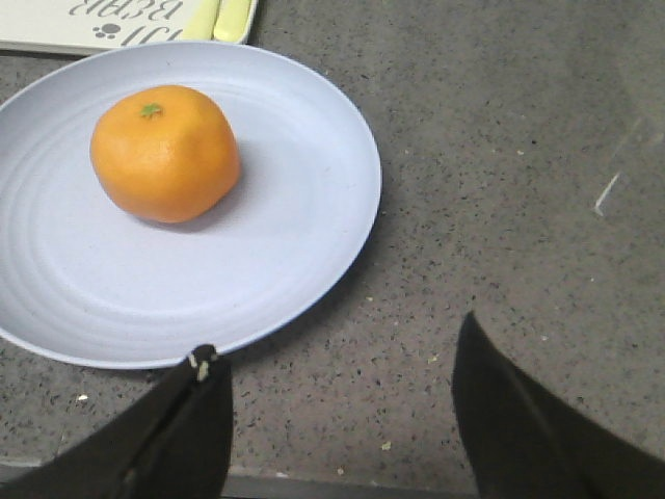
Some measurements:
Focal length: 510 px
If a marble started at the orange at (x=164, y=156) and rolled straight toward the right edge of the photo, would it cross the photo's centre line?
Yes

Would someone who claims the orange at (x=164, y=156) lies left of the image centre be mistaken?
No

